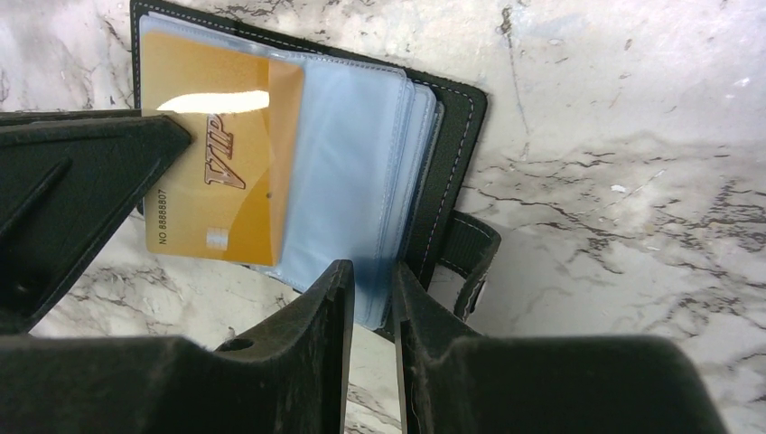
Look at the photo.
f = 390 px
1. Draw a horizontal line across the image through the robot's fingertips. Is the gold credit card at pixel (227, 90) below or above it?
The gold credit card at pixel (227, 90) appears above the robot's fingertips in the image.
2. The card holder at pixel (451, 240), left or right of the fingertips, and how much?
Roughly 2.9 cm to the right.
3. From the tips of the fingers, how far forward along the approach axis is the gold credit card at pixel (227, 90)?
4.8 cm ahead.
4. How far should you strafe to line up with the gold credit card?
Probably 5.3 cm to the left.
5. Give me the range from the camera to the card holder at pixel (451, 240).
Roughly 13.9 cm.
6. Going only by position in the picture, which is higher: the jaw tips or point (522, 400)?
In the picture, the jaw tips appear higher than point (522, 400).
